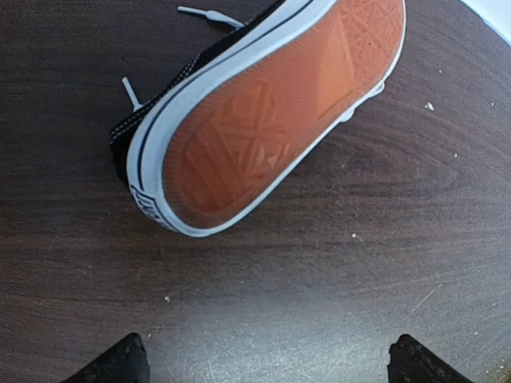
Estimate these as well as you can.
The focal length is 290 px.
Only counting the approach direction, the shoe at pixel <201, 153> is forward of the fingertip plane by 1.6 inches.
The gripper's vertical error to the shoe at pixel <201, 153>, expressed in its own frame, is 2.4 inches up.
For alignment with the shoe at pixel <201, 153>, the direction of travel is left.
